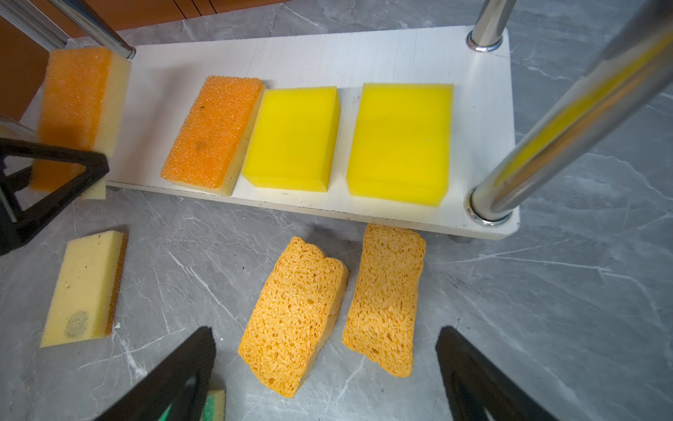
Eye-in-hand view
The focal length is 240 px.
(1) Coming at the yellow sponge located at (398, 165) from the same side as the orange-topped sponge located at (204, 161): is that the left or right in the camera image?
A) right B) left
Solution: B
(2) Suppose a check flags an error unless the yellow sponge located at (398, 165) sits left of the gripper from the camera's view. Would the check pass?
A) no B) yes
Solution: A
